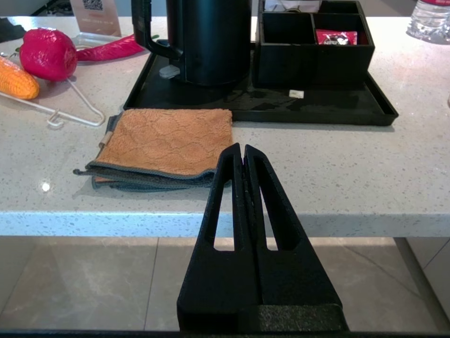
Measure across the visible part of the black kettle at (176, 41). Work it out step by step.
True span ≈ 16.6 cm
Opposite edges: (136, 41), (249, 41)
Span in pixels = 249 - 136 = 113 px
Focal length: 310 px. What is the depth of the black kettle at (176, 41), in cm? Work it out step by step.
Depth = focal length * true span / span in pixels = 310 * 16.6 / 113 = 45.5 cm
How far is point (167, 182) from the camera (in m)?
0.303
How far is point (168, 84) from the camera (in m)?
0.483
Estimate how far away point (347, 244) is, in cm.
129.8
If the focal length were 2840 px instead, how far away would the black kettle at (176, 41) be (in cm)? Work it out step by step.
Depth = focal length * true span / span in pixels = 2840 * 16.6 / 113 = 417.2 cm
